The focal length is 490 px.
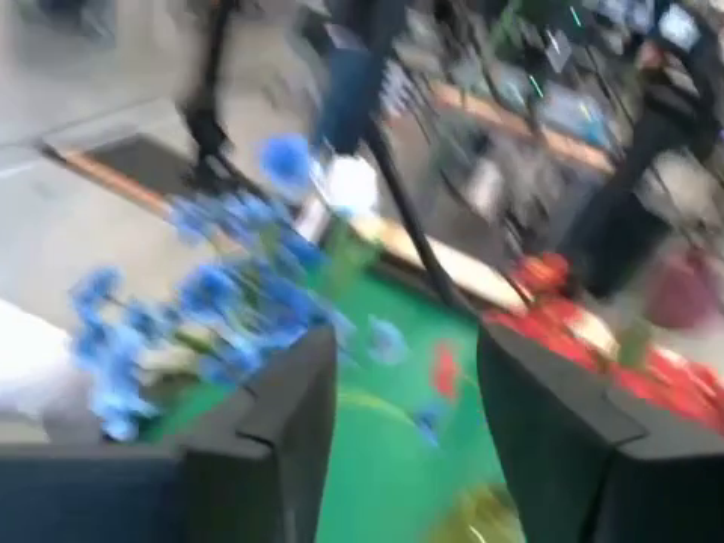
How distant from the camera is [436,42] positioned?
2077mm

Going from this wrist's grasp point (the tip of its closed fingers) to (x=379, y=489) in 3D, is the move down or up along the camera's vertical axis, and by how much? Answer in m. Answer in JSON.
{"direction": "down", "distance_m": 0.208}

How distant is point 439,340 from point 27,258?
1.637 m

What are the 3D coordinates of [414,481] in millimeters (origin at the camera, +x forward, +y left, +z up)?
(527, -56, -226)

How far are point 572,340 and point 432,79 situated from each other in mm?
1959

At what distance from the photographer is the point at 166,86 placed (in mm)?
3148

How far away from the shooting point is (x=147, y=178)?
2.311 meters

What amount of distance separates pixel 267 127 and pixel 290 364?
10.932ft

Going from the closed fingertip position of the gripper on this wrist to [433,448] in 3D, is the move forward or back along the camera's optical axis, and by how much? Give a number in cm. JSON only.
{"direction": "forward", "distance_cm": 45.9}

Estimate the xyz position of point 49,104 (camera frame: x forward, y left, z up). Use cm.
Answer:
(255.0, 166.5, 88.6)

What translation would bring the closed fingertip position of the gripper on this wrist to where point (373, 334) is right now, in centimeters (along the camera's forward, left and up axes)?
(58.7, -0.7, -7.1)

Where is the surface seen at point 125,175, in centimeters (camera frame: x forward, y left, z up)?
(228.3, 111.5, 45.3)

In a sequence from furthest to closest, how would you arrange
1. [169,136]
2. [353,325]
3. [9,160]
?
[169,136]
[9,160]
[353,325]

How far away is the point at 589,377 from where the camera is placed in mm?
79

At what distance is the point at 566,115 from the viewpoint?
1.986 metres

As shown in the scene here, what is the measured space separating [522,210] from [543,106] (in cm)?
71.7

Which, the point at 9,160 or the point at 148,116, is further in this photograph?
the point at 148,116

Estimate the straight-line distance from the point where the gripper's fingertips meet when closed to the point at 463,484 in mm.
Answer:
495

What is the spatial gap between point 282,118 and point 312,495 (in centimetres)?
351.7

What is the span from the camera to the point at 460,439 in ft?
1.944

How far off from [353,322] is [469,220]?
1943 mm

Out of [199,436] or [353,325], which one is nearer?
[199,436]

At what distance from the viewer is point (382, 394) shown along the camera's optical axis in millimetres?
613

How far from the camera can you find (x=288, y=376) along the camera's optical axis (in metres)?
0.078

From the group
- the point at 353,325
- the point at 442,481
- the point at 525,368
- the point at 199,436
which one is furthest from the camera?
the point at 353,325

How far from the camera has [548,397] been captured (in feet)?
0.245
